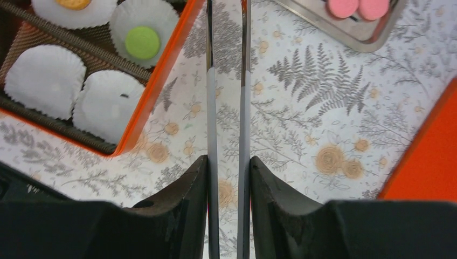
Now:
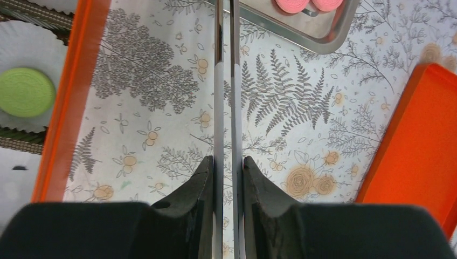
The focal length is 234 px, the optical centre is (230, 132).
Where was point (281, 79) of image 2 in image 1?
[324, 67]
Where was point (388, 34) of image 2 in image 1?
[426, 46]
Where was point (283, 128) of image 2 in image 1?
[320, 108]
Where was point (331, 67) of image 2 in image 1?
[369, 66]
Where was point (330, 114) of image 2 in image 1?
[364, 105]
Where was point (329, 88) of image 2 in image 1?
[366, 83]
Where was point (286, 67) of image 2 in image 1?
[330, 59]
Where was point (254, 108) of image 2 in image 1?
[299, 87]
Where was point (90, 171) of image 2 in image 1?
[166, 110]
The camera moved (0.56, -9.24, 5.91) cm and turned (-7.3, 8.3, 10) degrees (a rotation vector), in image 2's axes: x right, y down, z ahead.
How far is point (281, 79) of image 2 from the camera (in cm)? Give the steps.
In image 1: (324, 67)
Lens distortion: small
With the camera's turn undone = (324, 67) rotated by (7.3, -8.3, -10) degrees = (275, 24)
Parallax in y = 24 − 79 = -55 px
Pixels from centre = 24 − 132 = -108 px
Depth = (focal length × move down − pixels from centre × move ahead) / parallax = (234 × (-9.24) − (-108) × 5.91) / (-55) = (-2162.16 − (-638.28)) / (-55) = -1523.88 / (-55) = 27.7 cm
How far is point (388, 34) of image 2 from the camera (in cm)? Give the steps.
In image 1: (426, 46)
Lens distortion: small
With the camera's turn undone = (426, 46) rotated by (7.3, -8.3, -10) degrees = (365, -8)
Parallax in y = -8 − 34 = -42 px
Pixels from centre = -8 − 132 = -140 px
Depth = (focal length × move down − pixels from centre × move ahead) / parallax = (234 × (-9.24) − (-140) × 5.91) / (-42) = (-2162.16 − (-827.4)) / (-42) = -1334.76 / (-42) = 31.8 cm
